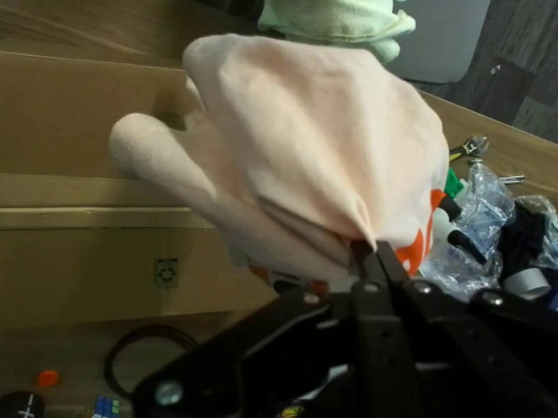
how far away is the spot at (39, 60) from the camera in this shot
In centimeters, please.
47.8
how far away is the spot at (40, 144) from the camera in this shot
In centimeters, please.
50.8
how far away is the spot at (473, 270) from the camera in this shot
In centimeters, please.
96.4
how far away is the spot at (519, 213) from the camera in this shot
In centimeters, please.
102.7
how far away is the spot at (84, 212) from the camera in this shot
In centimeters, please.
55.0
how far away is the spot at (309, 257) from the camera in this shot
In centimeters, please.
17.2
